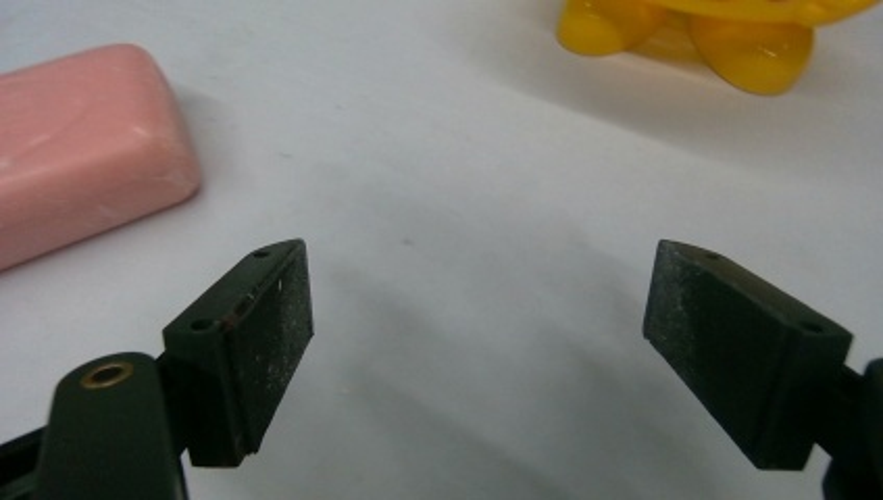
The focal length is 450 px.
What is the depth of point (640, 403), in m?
0.109
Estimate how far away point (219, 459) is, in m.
0.064
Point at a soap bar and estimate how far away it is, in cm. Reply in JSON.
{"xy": [82, 142], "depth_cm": 12.0}
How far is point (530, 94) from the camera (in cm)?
16.2
